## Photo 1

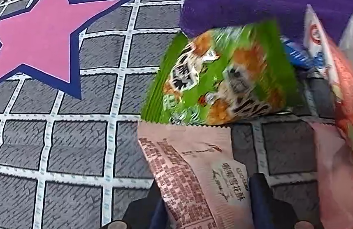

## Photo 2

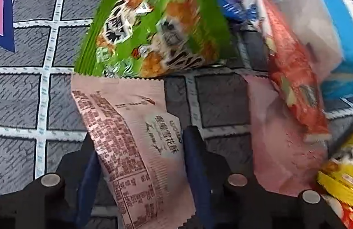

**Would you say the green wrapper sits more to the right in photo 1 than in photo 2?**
Yes.

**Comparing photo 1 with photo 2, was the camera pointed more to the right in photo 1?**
No.

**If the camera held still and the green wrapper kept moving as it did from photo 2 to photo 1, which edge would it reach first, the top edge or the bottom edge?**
The bottom edge.

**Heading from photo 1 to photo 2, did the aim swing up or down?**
Down.

